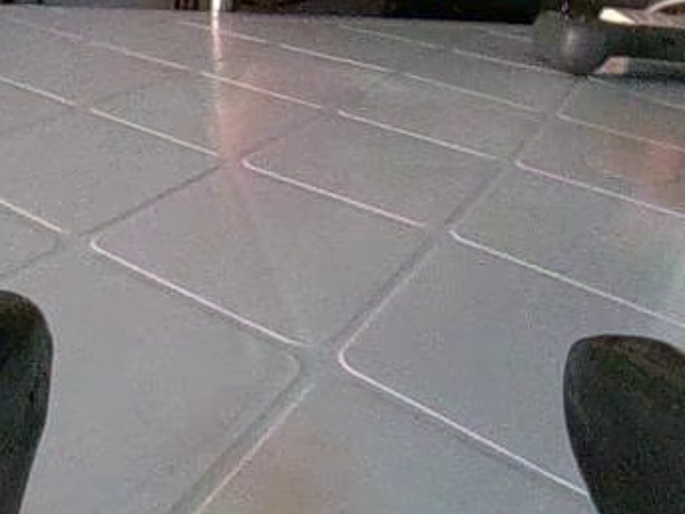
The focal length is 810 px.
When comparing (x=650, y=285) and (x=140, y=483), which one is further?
(x=650, y=285)

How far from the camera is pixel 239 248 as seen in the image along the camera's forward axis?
0.29 m

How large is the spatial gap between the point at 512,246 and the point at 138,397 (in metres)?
0.17

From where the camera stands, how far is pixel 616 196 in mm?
384

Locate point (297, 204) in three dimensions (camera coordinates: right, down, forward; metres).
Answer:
(-0.019, -0.022, 0.331)

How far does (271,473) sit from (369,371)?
2.07 inches

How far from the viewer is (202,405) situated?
0.20m

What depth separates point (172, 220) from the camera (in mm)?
303

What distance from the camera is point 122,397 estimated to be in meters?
0.20

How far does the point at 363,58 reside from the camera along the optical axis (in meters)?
0.58

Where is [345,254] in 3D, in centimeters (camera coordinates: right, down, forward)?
(0.0, -0.1, 29.6)

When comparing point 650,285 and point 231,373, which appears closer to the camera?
point 231,373

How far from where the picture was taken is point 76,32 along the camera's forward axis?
0.57m

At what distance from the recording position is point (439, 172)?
15.13 inches

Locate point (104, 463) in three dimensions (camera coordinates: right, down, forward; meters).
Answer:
(-0.056, 0.048, 0.181)

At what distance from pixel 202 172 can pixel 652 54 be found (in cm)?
38.5

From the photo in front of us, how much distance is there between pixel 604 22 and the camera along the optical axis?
582 mm

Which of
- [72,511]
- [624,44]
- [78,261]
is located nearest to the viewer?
[72,511]

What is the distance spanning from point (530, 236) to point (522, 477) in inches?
5.94

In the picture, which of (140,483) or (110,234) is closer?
(140,483)

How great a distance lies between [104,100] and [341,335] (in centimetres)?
25.0

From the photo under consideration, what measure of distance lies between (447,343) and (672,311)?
0.09m

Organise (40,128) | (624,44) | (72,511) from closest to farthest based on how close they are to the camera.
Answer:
(72,511) < (40,128) < (624,44)
